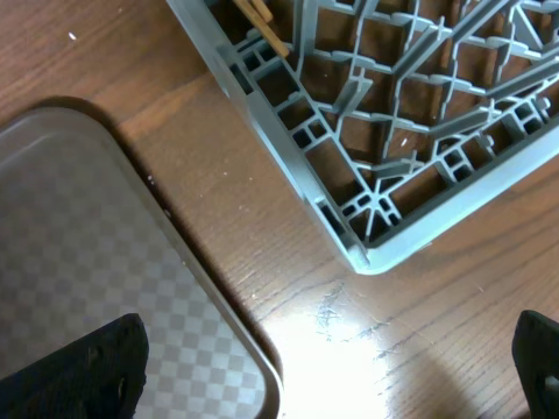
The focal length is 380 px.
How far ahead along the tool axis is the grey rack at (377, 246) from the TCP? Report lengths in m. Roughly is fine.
0.17m

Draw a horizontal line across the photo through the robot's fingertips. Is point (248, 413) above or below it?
Below

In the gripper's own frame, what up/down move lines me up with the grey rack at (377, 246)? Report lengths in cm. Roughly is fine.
Down: 7cm

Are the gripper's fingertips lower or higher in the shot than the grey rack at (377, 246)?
Lower

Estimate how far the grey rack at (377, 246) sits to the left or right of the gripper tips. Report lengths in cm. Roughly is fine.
Right: 4cm

